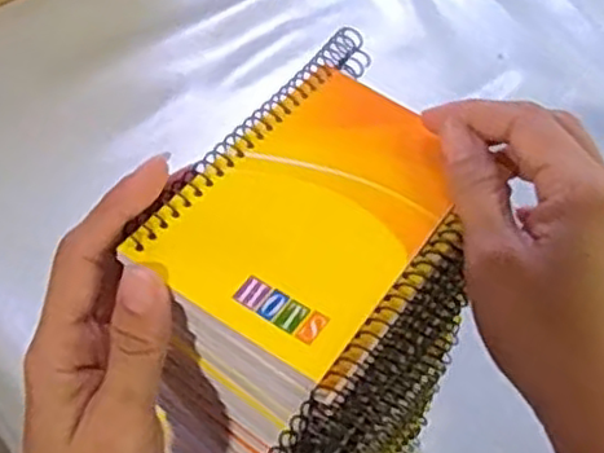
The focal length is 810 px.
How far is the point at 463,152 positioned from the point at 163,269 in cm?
11.8

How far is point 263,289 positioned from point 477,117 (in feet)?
0.349

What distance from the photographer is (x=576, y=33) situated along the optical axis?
81.3cm

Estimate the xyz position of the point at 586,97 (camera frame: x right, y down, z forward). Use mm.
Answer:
(263, -119, 753)

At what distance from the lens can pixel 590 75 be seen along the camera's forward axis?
2.530ft

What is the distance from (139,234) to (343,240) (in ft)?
0.234

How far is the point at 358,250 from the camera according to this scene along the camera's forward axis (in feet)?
0.929

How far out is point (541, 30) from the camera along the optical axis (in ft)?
2.654

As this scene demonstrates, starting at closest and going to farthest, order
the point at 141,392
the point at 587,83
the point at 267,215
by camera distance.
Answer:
the point at 141,392
the point at 267,215
the point at 587,83

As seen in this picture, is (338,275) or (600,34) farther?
(600,34)

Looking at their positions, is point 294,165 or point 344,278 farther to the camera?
point 294,165

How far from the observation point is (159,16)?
30.00 inches

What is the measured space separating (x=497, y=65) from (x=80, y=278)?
0.584 metres

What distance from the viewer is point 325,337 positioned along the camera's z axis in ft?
0.844

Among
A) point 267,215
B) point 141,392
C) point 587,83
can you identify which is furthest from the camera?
point 587,83

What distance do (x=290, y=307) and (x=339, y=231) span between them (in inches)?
1.55

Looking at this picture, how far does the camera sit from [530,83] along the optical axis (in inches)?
29.65

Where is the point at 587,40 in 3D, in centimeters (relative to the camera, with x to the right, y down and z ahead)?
(28.2, -18.3, 80.5)

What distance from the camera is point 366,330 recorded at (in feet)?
0.882

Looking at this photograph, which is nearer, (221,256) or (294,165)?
(221,256)

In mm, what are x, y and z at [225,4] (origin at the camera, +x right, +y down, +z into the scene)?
(-76, -219, 795)

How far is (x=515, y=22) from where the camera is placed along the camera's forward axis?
0.816 m
